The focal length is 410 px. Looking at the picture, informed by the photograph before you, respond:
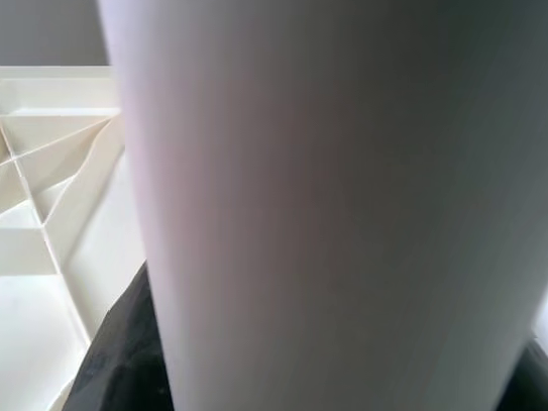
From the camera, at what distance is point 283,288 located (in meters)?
0.053

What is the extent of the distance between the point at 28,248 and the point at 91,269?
1.26 inches

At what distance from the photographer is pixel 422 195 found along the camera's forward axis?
0.156 ft

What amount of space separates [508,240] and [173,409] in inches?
2.14

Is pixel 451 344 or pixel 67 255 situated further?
pixel 67 255

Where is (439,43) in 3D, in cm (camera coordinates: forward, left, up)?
(4.0, -1.6, 1.6)

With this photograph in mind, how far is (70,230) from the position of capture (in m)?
0.214

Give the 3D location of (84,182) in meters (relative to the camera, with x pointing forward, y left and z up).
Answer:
(0.261, 0.125, 0.015)

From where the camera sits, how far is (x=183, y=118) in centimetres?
4.7

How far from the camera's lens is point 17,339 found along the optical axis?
0.549ft

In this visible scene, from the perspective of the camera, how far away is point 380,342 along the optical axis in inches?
2.23

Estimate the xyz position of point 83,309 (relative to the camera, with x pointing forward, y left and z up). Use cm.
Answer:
(18.2, 8.7, -4.7)

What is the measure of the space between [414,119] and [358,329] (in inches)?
1.13

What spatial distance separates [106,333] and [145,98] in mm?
37

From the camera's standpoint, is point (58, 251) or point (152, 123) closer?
point (152, 123)

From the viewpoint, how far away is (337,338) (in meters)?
0.056

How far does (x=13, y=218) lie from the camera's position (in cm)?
24.4

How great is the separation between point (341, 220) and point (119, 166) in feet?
0.868

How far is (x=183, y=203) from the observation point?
5.2 centimetres

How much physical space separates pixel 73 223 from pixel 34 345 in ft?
0.235

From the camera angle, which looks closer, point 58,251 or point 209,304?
point 209,304
